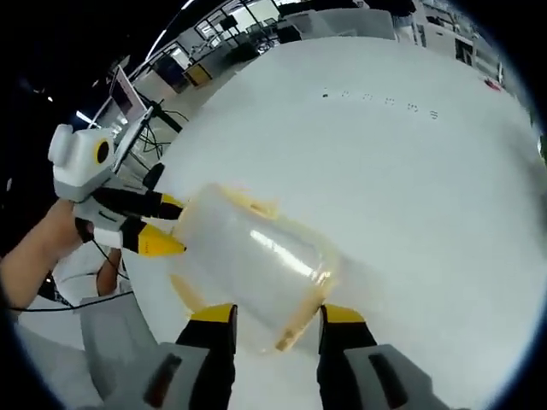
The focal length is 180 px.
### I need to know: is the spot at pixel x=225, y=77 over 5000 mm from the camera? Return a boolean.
False

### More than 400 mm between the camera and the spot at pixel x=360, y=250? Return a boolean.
False

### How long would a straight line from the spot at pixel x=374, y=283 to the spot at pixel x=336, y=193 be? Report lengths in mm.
113

